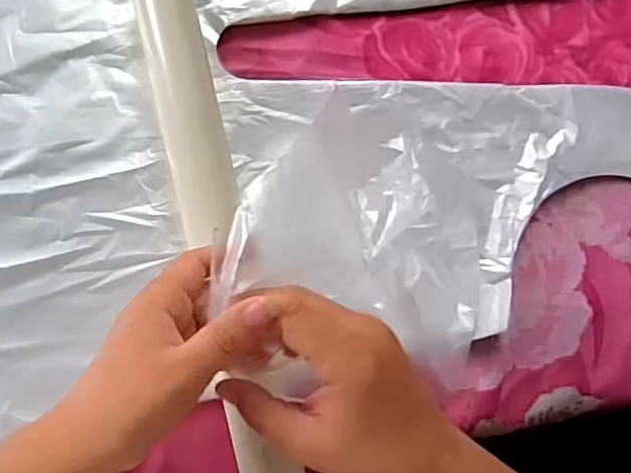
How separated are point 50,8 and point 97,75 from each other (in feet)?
0.176

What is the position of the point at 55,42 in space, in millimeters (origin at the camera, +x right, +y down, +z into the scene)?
(-172, -128, 364)

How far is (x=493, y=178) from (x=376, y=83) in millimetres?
107

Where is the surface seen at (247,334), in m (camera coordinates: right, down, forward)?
(-0.029, 0.042, 0.239)

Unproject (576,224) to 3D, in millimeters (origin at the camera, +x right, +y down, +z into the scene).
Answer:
(184, -7, 449)

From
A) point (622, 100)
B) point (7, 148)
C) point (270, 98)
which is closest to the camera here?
point (7, 148)

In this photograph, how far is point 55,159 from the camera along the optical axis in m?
0.352

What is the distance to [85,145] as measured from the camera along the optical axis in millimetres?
359

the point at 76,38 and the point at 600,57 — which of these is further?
the point at 600,57

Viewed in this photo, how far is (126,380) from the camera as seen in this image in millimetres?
233

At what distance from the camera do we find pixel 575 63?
47.1 cm

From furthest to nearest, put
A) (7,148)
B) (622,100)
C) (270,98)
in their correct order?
1. (622,100)
2. (270,98)
3. (7,148)

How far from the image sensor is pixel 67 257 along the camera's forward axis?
13.64 inches

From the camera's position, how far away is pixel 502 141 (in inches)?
17.28

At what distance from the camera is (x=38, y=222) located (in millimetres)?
345

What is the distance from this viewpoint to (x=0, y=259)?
1.098 ft

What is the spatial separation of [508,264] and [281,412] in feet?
0.732

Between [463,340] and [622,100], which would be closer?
[463,340]

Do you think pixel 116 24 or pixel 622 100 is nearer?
pixel 116 24

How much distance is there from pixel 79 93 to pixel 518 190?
12.15 inches

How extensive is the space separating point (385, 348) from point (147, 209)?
0.192 meters

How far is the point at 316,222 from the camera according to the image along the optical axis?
318 mm

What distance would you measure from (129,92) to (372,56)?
17.4 cm
